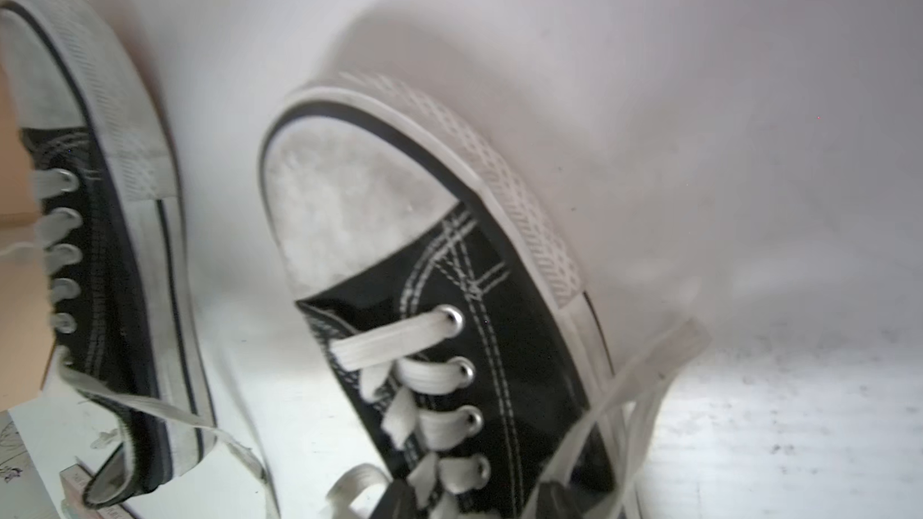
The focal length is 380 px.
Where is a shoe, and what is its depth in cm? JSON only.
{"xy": [110, 225], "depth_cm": 18.5}
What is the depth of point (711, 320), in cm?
10.5
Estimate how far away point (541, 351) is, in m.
0.101
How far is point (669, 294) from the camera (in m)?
0.108
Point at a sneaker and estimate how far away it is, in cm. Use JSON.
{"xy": [436, 281], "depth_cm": 10.2}
